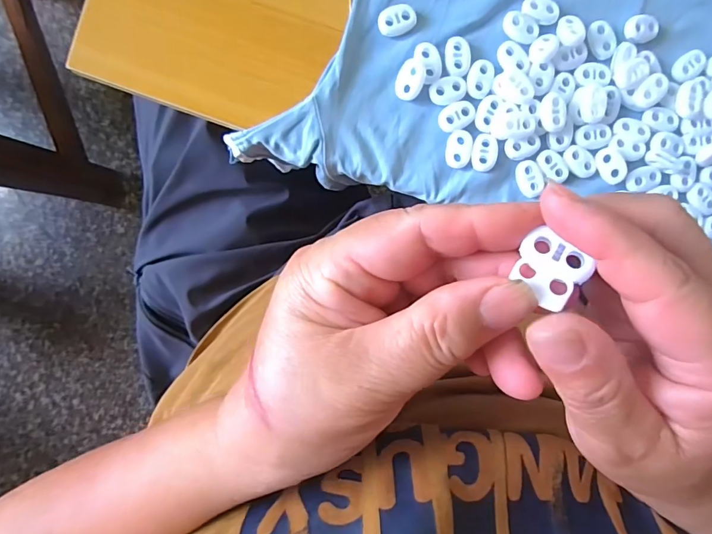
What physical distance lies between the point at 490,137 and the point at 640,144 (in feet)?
0.310

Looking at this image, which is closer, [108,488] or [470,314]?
[470,314]

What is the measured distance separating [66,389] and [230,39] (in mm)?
818

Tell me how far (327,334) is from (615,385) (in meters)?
0.086

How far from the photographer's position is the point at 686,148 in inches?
9.64

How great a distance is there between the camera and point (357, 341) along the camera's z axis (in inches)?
5.16

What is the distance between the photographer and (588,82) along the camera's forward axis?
24.3 cm

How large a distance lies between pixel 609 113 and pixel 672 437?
19.9 cm

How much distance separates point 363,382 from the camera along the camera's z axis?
12.9 cm

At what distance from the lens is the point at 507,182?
252 millimetres

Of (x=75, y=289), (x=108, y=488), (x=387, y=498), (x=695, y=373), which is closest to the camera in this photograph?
(x=695, y=373)

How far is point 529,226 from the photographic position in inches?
4.89

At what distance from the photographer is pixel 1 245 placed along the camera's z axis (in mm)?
804

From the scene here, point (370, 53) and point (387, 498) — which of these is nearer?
point (387, 498)

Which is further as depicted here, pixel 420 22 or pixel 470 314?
pixel 420 22

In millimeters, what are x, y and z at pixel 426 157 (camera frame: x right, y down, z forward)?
(43, -66, 251)

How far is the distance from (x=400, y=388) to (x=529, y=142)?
0.186 meters

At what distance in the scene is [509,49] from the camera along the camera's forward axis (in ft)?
0.799

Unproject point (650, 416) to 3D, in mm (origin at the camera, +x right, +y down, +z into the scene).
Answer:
(91, 46, 122)

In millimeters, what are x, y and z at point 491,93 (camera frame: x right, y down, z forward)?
(82, -103, 246)

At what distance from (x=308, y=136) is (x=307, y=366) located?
157 mm

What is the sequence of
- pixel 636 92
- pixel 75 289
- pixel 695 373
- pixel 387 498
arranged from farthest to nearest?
pixel 75 289 → pixel 636 92 → pixel 387 498 → pixel 695 373

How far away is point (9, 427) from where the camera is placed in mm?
846
